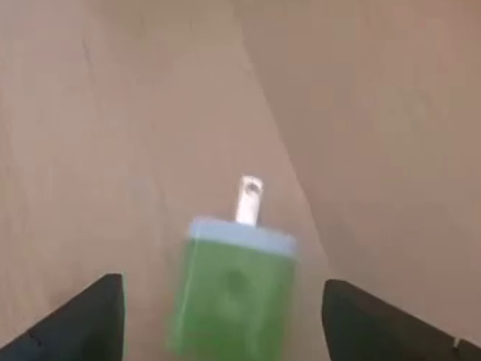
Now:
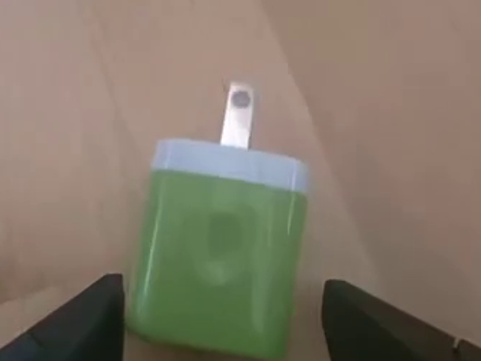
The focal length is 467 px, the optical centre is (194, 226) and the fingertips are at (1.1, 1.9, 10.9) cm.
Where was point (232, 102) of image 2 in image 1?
[245, 191]
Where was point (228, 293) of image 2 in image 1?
[238, 327]
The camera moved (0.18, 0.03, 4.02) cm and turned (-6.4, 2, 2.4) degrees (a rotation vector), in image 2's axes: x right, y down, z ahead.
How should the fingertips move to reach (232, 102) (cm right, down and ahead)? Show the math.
In image 1: (245, 191)
Lens distortion: small
With the camera's turn undone = (245, 191) rotated by (6.4, -2, -2.4) degrees = (227, 136)
Disparity in y = 136 − 102 = 34 px
Pixels from centre = 136 − 226 = -90 px
Depth = (focal length × move down − pixels from centre × move ahead) ÷ disparity = (467 × 0.03 − (-90) × 4.02) ÷ 34 = (14.01 − (-361.8)) ÷ 34 = 375.81 ÷ 34 = 11.1 cm
Right of the camera = (x − centre x) × depth ÷ focal length = (232 − 194) × 11.1 ÷ 467 = 0.9 cm
Down from the camera = (y − centre y) × depth ÷ focal length = (102 − 226) × 11.1 ÷ 467 = -2.9 cm
From the fingertips = (right, down, depth) − fingertips = (0.9, -2.9, 11.1) − (1.1, 1.9, 10.9) = (-0.2, -4.8, 0.2) cm
Between the fingers? no
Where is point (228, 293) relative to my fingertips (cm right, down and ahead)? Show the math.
In image 1: (238, 327)
Lens distortion: small
With the camera's turn undone = (238, 327) rotated by (6.4, -2, -2.4) degrees = (224, 272)
Disparity in y = 272 − 293 = -21 px
Pixels from centre = 272 − 226 = 46 px
Depth = (focal length × move down − pixels from centre × move ahead) ÷ disparity = (467 × 0.03 − 46 × 4.02) ÷ (-21) = (14.01 − 184.92) ÷ (-21) = -170.91 ÷ (-21) = 8.1 cm
Right of the camera = (x − centre x) × depth ÷ focal length = (228 − 194) × 8.1 ÷ 467 = 0.6 cm
Down from the camera = (y − centre y) × depth ÷ focal length = (293 − 226) × 8.1 ÷ 467 = 1.2 cm
From the fingertips = (right, down, depth) − fingertips = (0.6, 1.2, 8.1) − (1.1, 1.9, 10.9) = (-0.5, -0.7, -2.8) cm
Between the fingers? maybe
